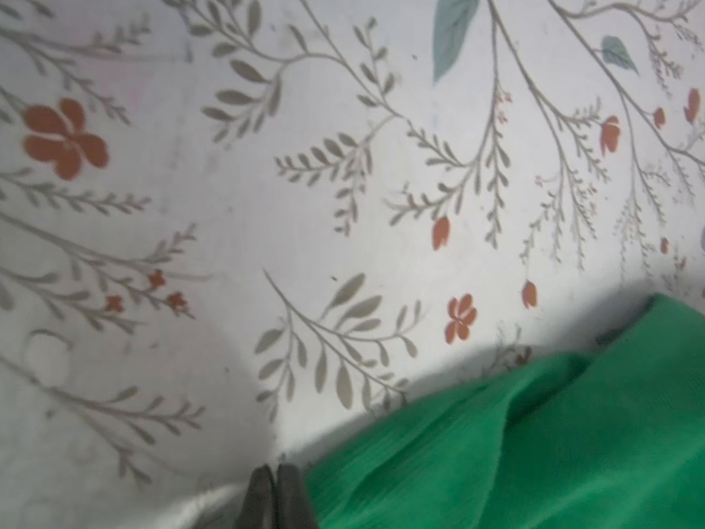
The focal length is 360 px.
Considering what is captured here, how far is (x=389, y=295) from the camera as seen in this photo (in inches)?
4.65

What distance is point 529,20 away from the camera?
14.1cm

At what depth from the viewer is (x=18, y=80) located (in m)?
0.06

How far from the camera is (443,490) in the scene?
0.12m

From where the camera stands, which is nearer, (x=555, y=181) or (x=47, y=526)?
(x=47, y=526)

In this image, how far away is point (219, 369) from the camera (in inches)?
3.45

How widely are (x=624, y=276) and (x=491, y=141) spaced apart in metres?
0.12

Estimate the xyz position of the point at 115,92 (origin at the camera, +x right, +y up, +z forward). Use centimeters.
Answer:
(-4.9, 3.4, 6.8)

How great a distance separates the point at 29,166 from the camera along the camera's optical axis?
0.199ft

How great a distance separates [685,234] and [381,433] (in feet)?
0.70

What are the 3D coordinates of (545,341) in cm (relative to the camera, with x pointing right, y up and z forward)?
(7.9, -3.1, 17.2)

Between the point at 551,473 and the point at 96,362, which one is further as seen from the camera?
the point at 551,473

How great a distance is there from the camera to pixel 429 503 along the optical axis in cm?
11.8

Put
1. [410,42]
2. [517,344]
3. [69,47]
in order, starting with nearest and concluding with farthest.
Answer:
[69,47] → [410,42] → [517,344]

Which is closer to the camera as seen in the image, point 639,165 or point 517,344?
point 517,344

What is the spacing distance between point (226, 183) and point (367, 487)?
93 millimetres

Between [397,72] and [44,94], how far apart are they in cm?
8.9

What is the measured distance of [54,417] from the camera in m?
0.07

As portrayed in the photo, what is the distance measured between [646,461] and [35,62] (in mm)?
203

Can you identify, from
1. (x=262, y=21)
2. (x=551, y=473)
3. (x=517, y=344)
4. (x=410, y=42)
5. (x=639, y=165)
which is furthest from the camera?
(x=639, y=165)

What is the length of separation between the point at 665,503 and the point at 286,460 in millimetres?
149

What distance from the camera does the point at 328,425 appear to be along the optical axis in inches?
4.33

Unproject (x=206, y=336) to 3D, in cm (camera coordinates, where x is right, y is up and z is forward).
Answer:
(-3.7, -1.7, 8.5)
